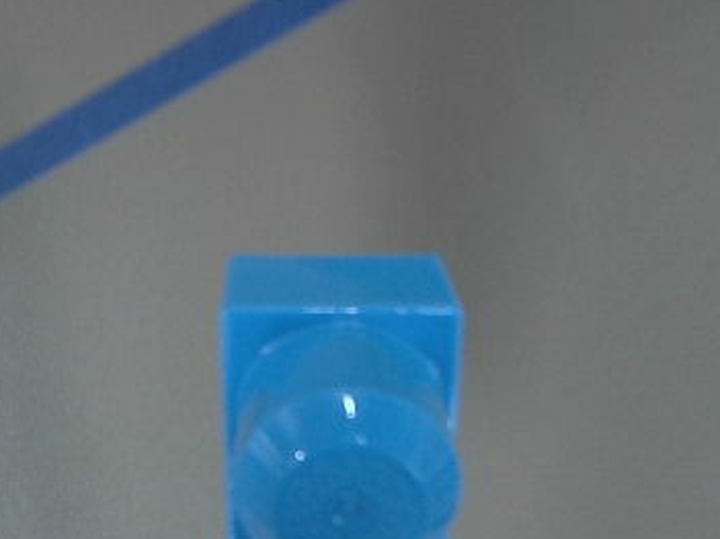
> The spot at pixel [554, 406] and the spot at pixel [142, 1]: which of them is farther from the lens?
Of the spot at pixel [554, 406] and the spot at pixel [142, 1], the one farther from the camera is the spot at pixel [554, 406].
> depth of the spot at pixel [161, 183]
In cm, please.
The depth at the spot at pixel [161, 183] is 22.3 centimeters.
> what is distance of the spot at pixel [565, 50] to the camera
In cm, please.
The spot at pixel [565, 50] is at a depth of 22.4 centimeters.
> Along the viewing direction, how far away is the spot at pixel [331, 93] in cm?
The spot at pixel [331, 93] appears at a camera distance of 22.0 centimeters.
